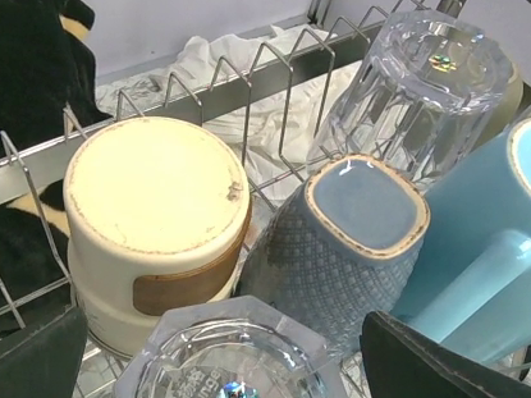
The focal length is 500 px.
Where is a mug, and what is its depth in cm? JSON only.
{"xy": [333, 260], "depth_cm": 17.3}
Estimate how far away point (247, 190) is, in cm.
17.9
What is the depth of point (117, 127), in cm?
18.1
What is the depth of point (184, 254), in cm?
16.1
